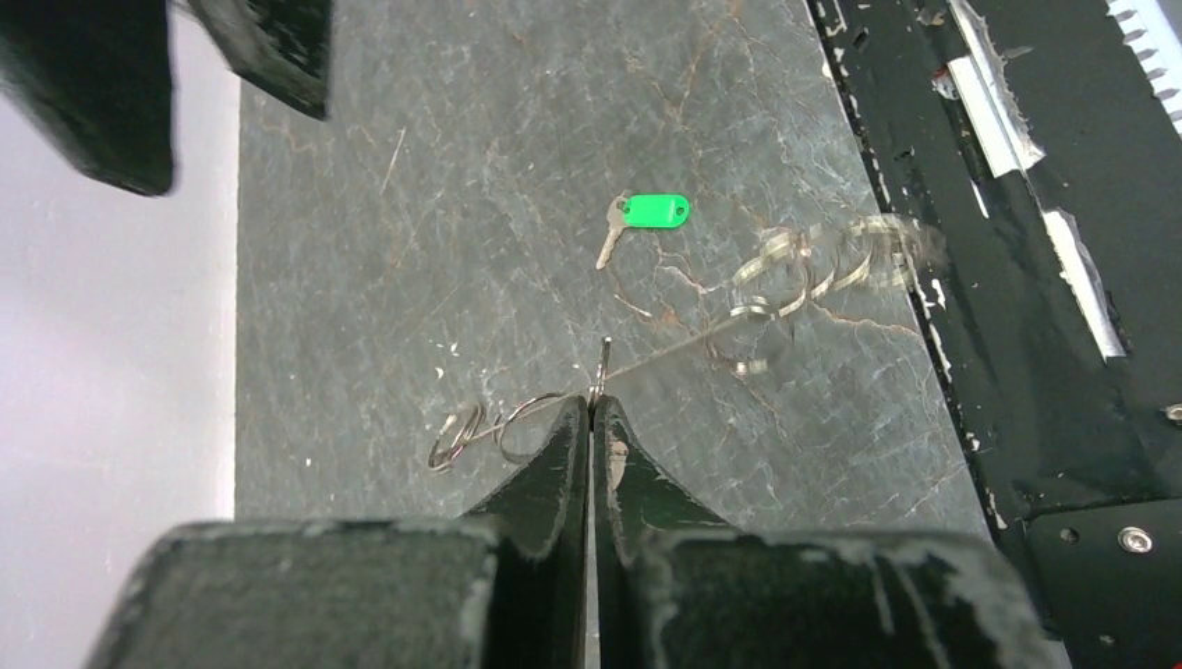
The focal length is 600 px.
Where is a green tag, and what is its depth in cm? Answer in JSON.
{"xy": [658, 209], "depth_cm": 39.8}
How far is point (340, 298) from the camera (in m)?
0.602
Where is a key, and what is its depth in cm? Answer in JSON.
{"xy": [618, 226], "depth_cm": 41.7}
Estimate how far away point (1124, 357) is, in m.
0.252
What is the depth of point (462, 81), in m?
0.544
